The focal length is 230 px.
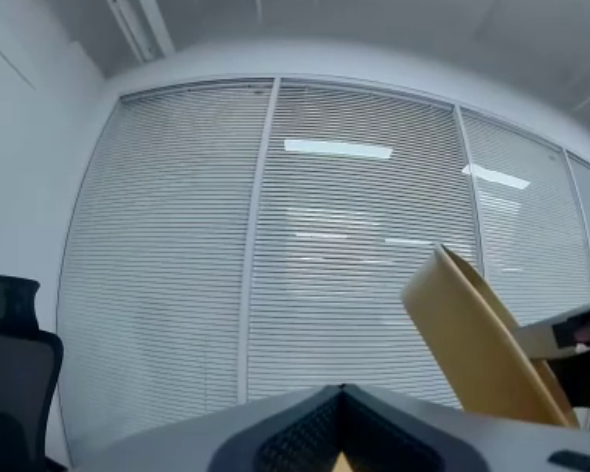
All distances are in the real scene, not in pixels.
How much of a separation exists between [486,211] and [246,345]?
1231 mm

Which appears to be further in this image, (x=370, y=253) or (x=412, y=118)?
(x=412, y=118)

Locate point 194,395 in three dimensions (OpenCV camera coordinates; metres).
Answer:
(-0.406, 0.586, 0.755)

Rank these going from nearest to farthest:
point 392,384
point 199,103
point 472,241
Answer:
point 392,384, point 472,241, point 199,103

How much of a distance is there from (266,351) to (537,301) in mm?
1310

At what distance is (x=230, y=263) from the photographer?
904 millimetres

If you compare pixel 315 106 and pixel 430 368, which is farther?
pixel 315 106

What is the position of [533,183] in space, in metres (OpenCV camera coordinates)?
(1.359, -0.373, 0.960)

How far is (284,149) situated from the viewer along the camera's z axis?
1.049 m

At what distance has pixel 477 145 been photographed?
1038 millimetres

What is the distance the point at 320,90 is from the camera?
116.2 centimetres

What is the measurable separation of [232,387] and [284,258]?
52.9cm

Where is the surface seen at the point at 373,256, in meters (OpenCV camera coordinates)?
(0.306, 0.078, 0.880)

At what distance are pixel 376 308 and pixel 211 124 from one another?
112.7cm

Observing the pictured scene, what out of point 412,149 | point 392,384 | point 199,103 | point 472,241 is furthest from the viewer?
point 199,103

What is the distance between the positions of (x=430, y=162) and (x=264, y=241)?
858 mm

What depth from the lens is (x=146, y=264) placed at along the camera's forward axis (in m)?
0.920

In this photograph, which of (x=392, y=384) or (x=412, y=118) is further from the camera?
(x=412, y=118)

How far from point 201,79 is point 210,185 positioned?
2.242 ft

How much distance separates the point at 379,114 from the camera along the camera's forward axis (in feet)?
3.619

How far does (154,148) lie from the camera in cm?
110.0

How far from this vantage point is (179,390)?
29.99 inches

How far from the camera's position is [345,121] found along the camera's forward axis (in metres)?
1.089
